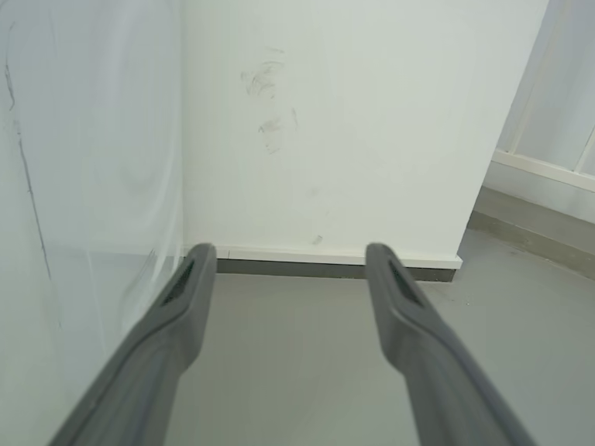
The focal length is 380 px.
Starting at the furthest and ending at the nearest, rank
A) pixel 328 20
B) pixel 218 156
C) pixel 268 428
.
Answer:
1. pixel 218 156
2. pixel 328 20
3. pixel 268 428

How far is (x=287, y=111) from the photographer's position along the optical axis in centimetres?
81.0

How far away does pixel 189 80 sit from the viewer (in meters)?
0.766

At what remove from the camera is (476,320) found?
0.903 metres

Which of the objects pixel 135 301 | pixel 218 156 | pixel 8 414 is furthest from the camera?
pixel 218 156

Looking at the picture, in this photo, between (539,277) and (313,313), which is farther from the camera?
(539,277)

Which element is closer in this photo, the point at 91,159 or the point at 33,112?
the point at 33,112

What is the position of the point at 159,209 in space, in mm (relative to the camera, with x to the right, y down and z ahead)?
(-197, -19, 537)

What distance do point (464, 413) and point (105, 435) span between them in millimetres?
60

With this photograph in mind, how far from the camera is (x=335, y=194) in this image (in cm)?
90.0

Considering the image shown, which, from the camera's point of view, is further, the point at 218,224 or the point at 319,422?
the point at 218,224

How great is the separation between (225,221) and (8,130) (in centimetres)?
73.8

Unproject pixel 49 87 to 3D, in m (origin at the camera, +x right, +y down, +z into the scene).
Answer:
(-0.136, -0.075, 0.205)

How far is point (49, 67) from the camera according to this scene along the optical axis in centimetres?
20.4

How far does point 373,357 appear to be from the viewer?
0.758 m

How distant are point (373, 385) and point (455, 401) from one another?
2.268ft

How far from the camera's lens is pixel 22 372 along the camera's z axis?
0.806 feet

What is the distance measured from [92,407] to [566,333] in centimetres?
109.1

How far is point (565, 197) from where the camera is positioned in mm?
1386

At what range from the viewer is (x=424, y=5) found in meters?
0.741

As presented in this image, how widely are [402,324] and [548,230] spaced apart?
1.427m

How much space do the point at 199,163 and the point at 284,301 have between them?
367 mm

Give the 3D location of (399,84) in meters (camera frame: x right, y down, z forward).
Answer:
(0.210, -0.288, 0.803)
